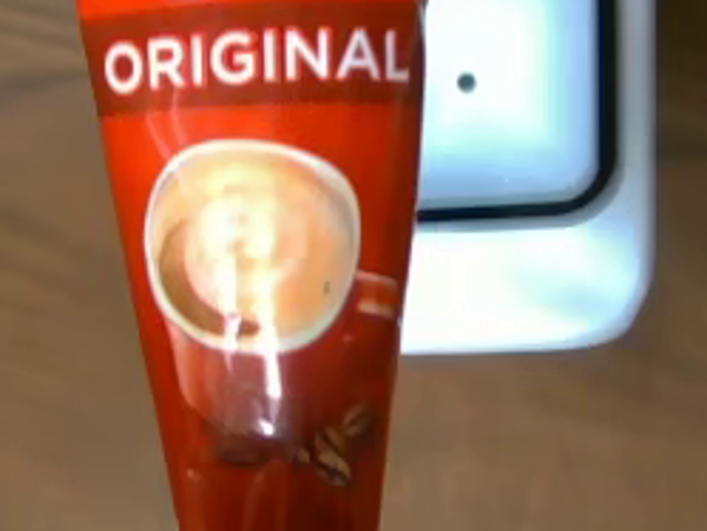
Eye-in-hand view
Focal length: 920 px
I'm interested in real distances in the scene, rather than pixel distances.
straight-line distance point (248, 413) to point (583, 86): 20 centimeters
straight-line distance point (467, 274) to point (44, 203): 17 centimeters
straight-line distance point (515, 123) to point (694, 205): 10 centimeters
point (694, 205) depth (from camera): 32 centimeters
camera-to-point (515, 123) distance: 25 centimeters
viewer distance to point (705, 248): 31 centimeters
